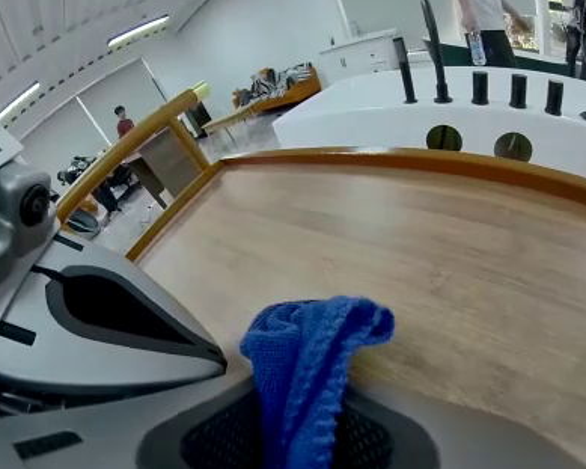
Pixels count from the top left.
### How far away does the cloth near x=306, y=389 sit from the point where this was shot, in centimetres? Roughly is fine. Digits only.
7

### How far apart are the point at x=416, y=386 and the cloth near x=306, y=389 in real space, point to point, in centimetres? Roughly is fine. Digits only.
6

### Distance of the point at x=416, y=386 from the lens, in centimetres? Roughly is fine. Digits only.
8

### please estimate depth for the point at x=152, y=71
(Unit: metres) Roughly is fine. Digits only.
4.23

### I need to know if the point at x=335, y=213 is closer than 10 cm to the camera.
No.

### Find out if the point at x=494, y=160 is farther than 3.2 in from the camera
Yes.

